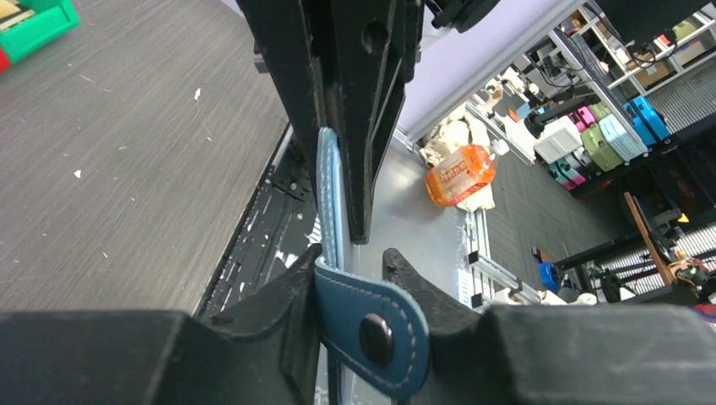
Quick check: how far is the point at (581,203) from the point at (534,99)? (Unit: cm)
~443.2 centimeters
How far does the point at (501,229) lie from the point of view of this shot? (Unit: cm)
~305.6 centimeters
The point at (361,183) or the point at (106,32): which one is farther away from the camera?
the point at (106,32)
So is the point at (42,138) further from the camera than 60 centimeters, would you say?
no
